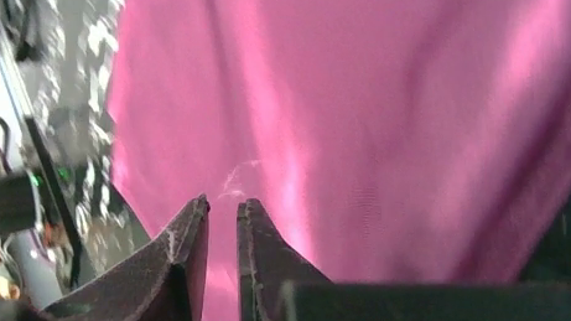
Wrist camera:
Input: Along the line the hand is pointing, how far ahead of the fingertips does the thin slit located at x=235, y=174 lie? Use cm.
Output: About 5.5 cm.
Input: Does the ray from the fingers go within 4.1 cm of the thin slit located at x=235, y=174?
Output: No
